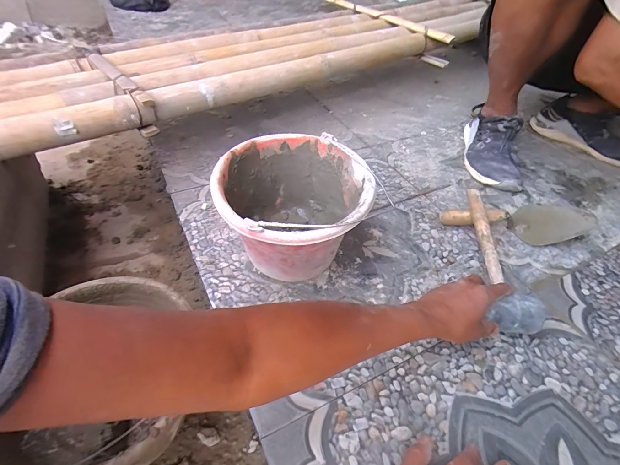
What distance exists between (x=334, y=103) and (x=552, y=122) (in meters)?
0.581

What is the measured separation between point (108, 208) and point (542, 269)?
99.1 centimetres

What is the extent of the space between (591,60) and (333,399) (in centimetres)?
70.2

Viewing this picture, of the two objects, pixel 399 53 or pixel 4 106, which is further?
pixel 399 53

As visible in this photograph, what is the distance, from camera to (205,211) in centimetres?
66.1

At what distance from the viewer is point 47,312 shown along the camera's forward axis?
203 millimetres

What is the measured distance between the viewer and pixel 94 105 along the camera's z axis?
56.5 centimetres

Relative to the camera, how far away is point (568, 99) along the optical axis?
0.874 meters

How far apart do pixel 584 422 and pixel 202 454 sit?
21.44 inches

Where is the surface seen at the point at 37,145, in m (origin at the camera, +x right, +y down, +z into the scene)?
(-0.425, -0.135, 0.531)

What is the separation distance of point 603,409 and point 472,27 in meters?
1.012

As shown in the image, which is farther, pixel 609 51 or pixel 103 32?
pixel 103 32

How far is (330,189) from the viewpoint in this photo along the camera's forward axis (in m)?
0.608

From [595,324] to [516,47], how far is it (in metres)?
0.498

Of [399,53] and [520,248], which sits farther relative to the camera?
[399,53]

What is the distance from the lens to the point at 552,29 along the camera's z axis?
0.583 meters

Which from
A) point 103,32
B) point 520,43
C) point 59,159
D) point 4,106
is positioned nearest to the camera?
point 4,106

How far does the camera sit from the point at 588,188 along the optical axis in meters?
0.783

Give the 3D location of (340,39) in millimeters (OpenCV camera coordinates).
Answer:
(77, -480, 848)

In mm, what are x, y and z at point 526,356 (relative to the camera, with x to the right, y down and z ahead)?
(315, 180, 495)

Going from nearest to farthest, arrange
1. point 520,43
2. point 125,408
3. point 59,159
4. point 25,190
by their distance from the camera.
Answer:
point 125,408
point 520,43
point 25,190
point 59,159

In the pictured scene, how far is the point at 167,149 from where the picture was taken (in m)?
0.792

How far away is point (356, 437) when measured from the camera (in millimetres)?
411
